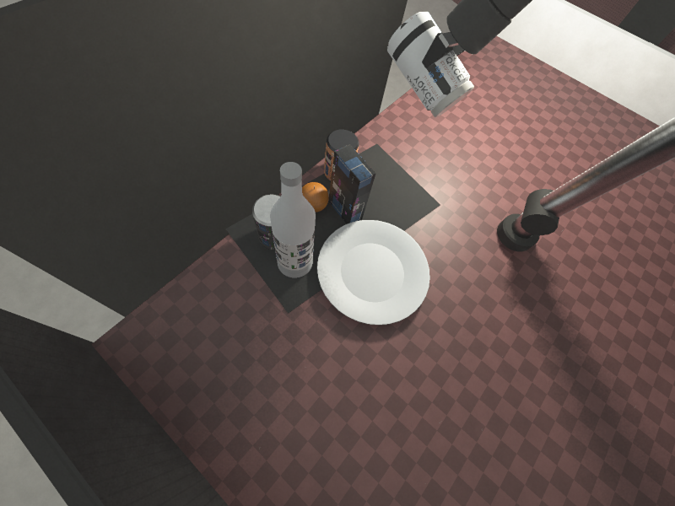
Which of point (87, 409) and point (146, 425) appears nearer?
point (87, 409)

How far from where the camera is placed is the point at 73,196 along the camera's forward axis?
782mm

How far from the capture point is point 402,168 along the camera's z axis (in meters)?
0.88

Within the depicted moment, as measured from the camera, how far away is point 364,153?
2.906 feet

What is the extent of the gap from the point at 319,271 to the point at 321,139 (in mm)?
987

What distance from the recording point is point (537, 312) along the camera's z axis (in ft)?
2.40

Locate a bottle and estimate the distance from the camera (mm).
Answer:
(293, 224), 534 mm

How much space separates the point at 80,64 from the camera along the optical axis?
0.63m

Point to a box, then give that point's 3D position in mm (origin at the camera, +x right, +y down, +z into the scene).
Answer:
(350, 184), at (26, -137, 668)

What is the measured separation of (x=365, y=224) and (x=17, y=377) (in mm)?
609

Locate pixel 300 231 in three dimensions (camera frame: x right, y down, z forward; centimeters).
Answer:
(-6.0, -3.5, 54.6)

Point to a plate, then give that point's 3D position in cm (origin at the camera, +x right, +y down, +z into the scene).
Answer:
[373,271], at (7.8, 4.1, 73.2)

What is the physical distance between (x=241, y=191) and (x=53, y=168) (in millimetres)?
637

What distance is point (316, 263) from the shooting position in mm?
733

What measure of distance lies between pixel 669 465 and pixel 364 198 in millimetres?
760

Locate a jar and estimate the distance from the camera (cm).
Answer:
[435,78], 54.4 cm

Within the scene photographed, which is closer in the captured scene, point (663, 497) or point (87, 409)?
point (87, 409)

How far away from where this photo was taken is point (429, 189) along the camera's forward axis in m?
0.86

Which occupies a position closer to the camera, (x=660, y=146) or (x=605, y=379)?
(x=660, y=146)

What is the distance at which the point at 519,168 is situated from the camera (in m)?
0.92

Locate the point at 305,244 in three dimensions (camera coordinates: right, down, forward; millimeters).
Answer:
(-57, -14, 592)
